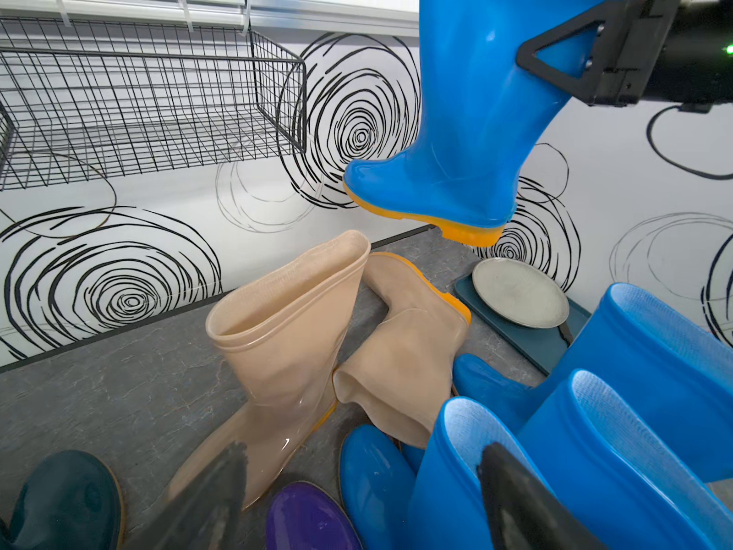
what is distance of the point at (151, 21) to the camera
Round it.
The point at (151, 21) is at a depth of 33 centimeters.
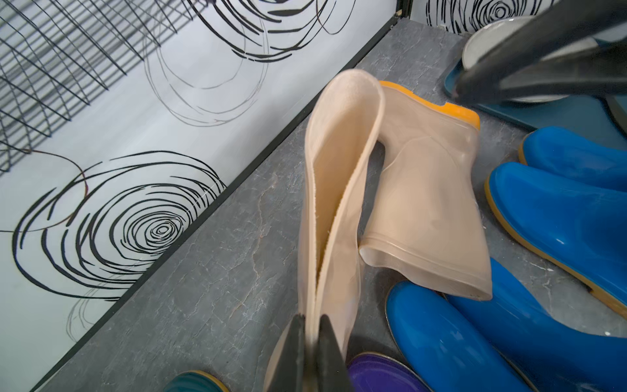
what is distance of the point at (423, 90) to the camera
Round it.
The point at (423, 90) is at a depth of 45 centimeters.
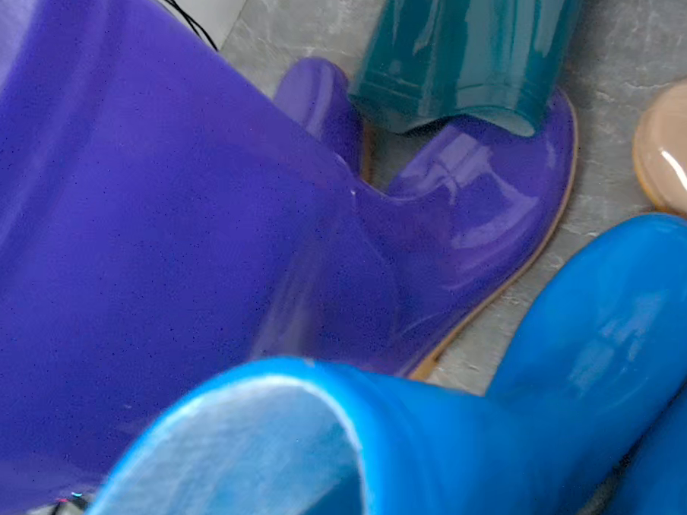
what is distance of the point at (634, 244) to the camera
Round it.
The point at (634, 244) is at a depth of 24 centimeters.
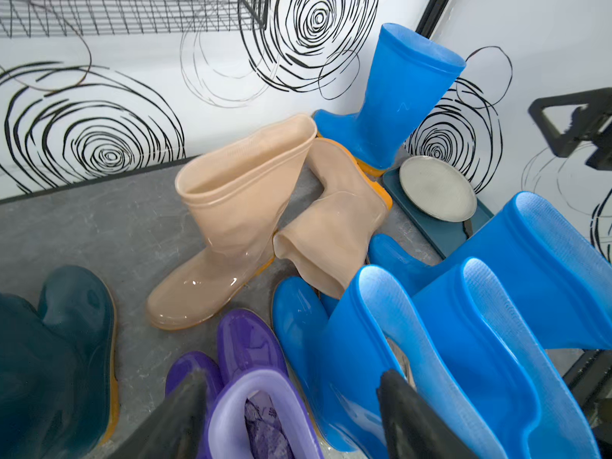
what is distance of the point at (409, 214) to the camera
Round it.
The point at (409, 214) is at a depth of 63 centimeters.
